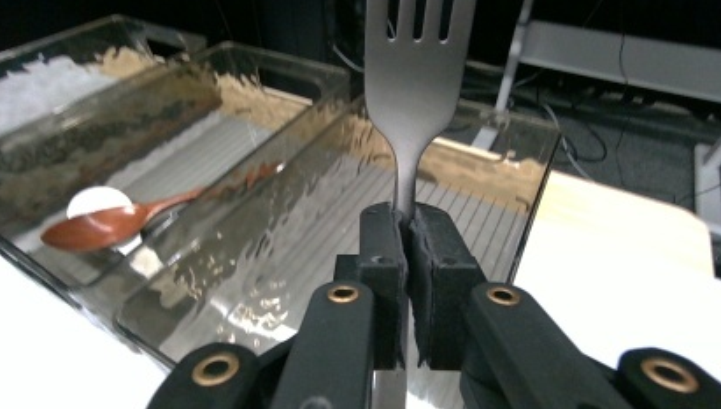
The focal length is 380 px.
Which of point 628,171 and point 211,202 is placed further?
point 628,171

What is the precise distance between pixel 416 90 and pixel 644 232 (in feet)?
1.054

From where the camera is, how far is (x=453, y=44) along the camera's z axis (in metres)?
0.089

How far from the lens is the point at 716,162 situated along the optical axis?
1.313m

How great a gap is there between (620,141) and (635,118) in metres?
0.204

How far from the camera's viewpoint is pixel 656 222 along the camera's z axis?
0.324 meters

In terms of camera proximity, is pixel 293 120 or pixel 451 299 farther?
pixel 293 120

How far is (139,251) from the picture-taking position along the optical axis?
0.201 m

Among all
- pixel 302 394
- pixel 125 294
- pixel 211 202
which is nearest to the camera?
pixel 302 394

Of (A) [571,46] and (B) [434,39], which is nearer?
(B) [434,39]

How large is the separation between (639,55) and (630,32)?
0.564 feet

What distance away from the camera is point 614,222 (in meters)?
0.326

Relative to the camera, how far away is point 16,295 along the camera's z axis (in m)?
0.270

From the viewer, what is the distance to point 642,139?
4.937 feet

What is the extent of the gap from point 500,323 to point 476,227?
0.834 feet

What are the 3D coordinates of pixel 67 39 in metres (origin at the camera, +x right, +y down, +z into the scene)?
(-0.325, -0.183, 0.422)

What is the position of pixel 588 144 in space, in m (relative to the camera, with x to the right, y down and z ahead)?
(0.900, -0.236, 1.494)

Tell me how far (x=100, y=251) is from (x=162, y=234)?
0.379 feet

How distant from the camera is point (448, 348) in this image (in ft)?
0.249

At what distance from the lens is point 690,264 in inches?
11.52

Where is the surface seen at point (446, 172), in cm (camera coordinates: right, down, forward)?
(7.6, -2.8, 34.0)

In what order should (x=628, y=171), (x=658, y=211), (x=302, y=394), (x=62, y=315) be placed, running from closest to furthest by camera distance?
(x=302, y=394) → (x=62, y=315) → (x=658, y=211) → (x=628, y=171)

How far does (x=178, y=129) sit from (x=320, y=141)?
19.0 centimetres
